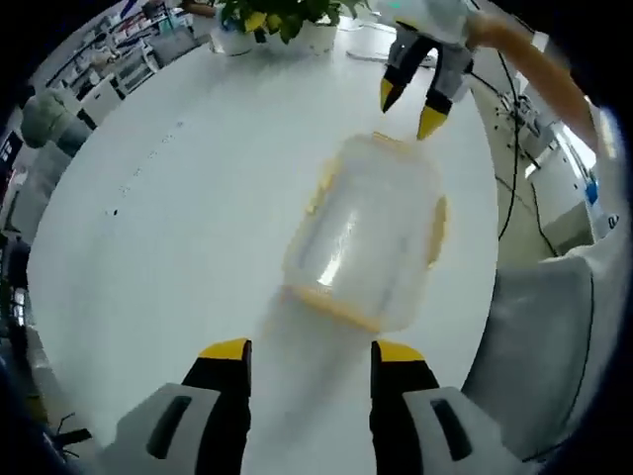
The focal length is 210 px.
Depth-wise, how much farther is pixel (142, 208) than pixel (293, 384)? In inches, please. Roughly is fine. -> 2 in
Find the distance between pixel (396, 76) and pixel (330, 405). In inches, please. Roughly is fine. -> 15 in
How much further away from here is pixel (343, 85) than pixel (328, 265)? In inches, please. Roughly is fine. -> 5 in
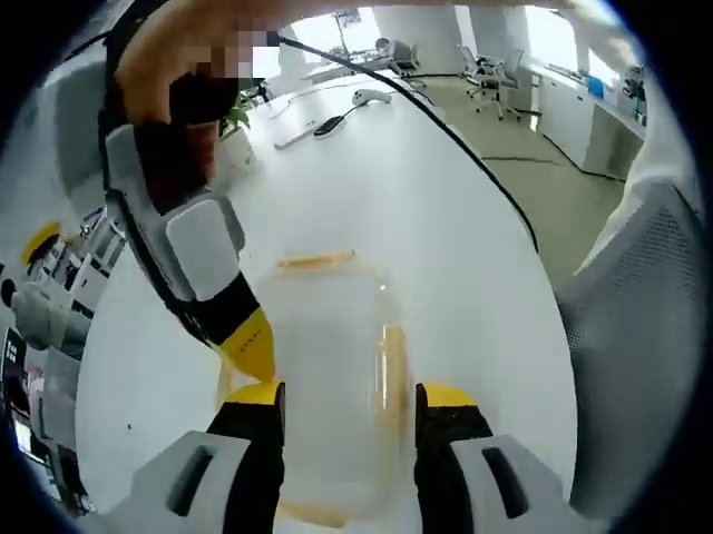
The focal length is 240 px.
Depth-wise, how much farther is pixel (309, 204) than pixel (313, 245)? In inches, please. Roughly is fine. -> 2 in
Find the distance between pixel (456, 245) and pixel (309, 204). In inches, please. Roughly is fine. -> 9 in
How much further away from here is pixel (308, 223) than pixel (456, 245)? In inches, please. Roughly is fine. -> 3 in
